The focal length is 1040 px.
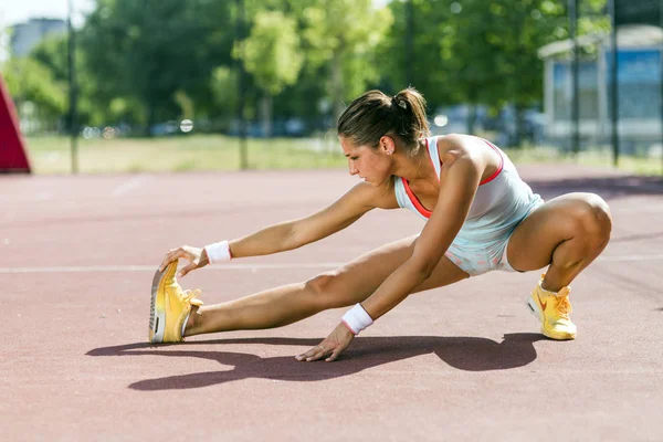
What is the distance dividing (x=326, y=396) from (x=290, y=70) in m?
42.2

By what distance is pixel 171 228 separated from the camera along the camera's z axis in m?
10.8

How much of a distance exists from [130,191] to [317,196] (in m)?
3.45

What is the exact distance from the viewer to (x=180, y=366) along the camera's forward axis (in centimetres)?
423

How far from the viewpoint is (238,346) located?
15.3ft

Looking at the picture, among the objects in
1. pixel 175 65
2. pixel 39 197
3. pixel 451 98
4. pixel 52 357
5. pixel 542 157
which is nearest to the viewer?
pixel 52 357

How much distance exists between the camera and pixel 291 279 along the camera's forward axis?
703cm

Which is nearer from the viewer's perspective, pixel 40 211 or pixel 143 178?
pixel 40 211

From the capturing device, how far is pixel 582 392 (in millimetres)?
3691

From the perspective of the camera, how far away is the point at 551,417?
3346mm

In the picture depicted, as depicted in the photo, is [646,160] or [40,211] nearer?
[40,211]

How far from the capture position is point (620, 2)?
2280cm

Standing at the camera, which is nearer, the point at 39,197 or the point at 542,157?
the point at 39,197

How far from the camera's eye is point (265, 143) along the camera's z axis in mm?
45562

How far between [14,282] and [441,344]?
11.2 feet

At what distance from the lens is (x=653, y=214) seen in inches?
442

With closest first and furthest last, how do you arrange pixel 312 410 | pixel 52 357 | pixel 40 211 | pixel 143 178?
pixel 312 410, pixel 52 357, pixel 40 211, pixel 143 178

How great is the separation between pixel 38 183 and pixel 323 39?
68.1ft

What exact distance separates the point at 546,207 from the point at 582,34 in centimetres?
2584

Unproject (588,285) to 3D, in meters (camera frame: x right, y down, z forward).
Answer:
(1.58, 0.40, 6.42)

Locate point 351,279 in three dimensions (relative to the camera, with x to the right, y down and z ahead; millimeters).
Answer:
(94, 267, 4793)

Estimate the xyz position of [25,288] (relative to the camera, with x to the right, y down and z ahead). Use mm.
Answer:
(-1931, 430, 6590)

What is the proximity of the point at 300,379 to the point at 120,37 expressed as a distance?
2513 inches
